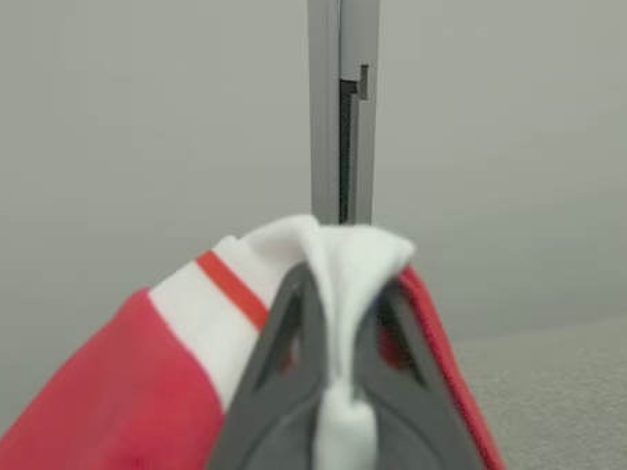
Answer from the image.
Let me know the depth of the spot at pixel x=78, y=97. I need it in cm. Estimated at 61.3 cm.
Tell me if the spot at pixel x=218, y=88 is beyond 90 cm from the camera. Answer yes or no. No.
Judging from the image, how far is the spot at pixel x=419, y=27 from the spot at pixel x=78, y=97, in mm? approx 324 mm
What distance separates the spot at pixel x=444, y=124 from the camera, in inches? About 27.9 in.
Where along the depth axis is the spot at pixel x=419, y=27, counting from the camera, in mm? The camera is 660 mm from the spot at pixel x=419, y=27.
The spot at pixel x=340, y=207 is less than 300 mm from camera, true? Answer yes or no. No.
